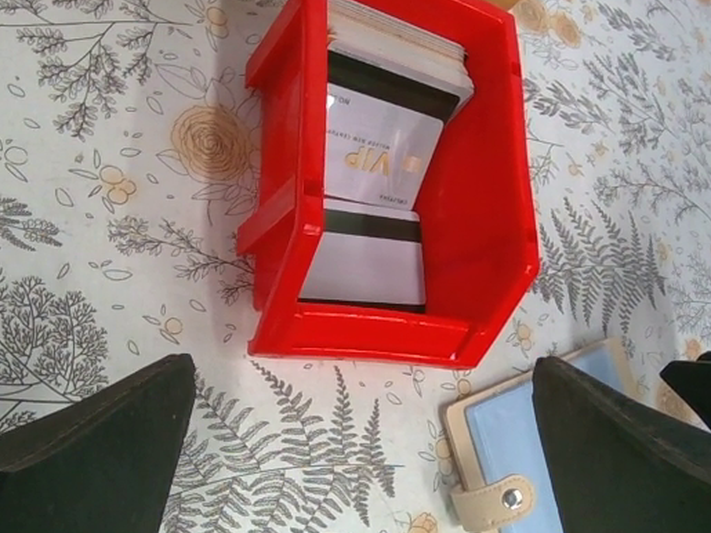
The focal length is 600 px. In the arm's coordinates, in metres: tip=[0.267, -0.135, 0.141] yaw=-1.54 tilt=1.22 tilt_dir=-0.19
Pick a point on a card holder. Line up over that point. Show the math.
Card holder: pixel (501, 496)
Going straight down, the gripper lands at: (211, 409)
Error right in the picture ≈ 0.136 m
Error up in the picture ≈ -0.038 m
Picture right, in the arm's axes = (cos(yaw), sin(yaw)) = (cos(-1.54), sin(-1.54)) = (0.031, -1.000)
Picture up, in the arm's axes = (-sin(yaw), cos(yaw)) = (1.000, 0.031)
Move = error right × picture right + error up × picture up = 0.136 × (0.031, -1.000) + (-0.038) × (1.000, 0.031) = (-0.034, -0.137) m
New position = tip + move = (0.267, -0.135) + (-0.034, -0.137) = (0.233, -0.272) m
Length of the move = √((-0.034)² + (-0.137)²) = 0.141 m
Lined up before moving (within 0.02 m)? 0.141 ≥ 0.02, so no
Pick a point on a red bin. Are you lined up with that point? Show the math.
Red bin: pixel (478, 223)
Going straight down, the gripper lands at: (211, 409)
Error right in the picture ≈ 0.115 m
Error up in the picture ≈ 0.095 m
Picture right, in the arm's axes = (cos(yaw), sin(yaw)) = (cos(-1.54), sin(-1.54)) = (0.031, -1.000)
Picture up, in the arm's axes = (-sin(yaw), cos(yaw)) = (1.000, 0.031)
Move = error right × picture right + error up × picture up = 0.115 × (0.031, -1.000) + 0.095 × (1.000, 0.031) = (0.099, -0.112) m
New position = tip + move = (0.267, -0.135) + (0.099, -0.112) = (0.366, -0.247) m
Length of the move = √(0.099² + (-0.112)²) = 0.149 m
Lined up (within 0.02 m)? 0.149 ≥ 0.02, so no
